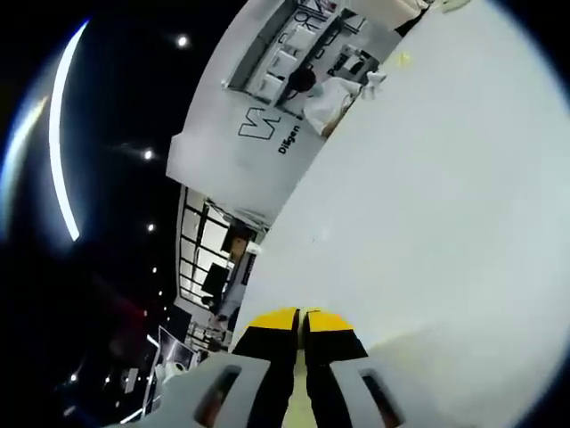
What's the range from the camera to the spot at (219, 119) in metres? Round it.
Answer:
Measured from the camera, the spot at (219, 119) is 2.3 m away.
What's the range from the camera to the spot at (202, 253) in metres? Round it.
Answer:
Measured from the camera, the spot at (202, 253) is 4.4 m away.
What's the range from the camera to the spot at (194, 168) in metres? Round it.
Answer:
Measured from the camera, the spot at (194, 168) is 2.6 m away.
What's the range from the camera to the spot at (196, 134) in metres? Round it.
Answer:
Measured from the camera, the spot at (196, 134) is 2.3 m away.
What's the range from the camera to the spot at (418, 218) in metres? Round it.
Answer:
Measured from the camera, the spot at (418, 218) is 0.2 m away.
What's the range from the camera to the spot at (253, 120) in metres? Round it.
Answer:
Measured from the camera, the spot at (253, 120) is 2.3 m away.
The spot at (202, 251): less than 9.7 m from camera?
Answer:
yes
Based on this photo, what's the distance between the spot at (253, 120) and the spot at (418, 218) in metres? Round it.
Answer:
The straight-line distance between the spot at (253, 120) and the spot at (418, 218) is 2.6 m.
